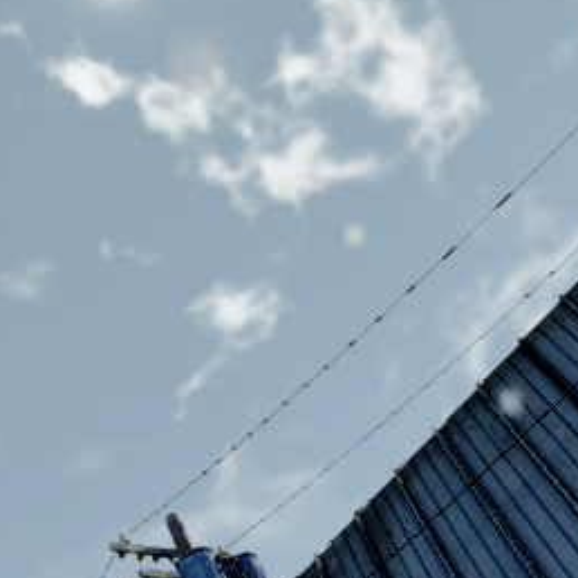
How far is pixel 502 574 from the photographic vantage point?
1348 cm

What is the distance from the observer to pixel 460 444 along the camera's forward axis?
1594 cm

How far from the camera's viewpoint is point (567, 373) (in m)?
14.7

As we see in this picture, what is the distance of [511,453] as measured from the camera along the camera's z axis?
1474 centimetres

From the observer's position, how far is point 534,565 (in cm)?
1306

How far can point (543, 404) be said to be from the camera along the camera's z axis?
14.8 m

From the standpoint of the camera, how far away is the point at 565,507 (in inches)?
518

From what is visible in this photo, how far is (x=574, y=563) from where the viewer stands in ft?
40.9

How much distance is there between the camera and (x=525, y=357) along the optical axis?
51.7ft
